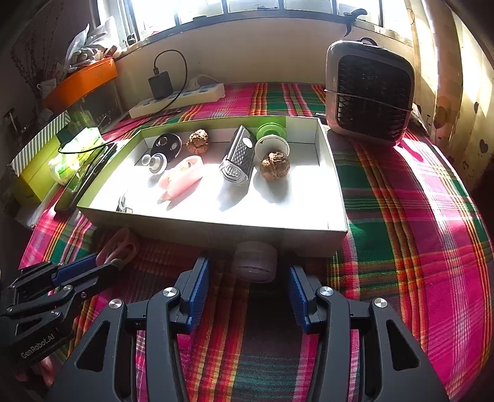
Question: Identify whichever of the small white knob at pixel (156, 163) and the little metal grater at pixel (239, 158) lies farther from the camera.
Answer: That's the small white knob.

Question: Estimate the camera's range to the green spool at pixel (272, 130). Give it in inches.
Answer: Around 7 in.

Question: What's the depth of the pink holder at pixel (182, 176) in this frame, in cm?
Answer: Roughly 18 cm.

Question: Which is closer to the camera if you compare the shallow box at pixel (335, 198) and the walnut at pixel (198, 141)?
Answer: The shallow box is nearer.

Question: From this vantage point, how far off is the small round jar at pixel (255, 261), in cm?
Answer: Close to 10 cm.

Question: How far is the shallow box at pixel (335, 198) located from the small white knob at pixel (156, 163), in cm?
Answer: About 19 cm apart.

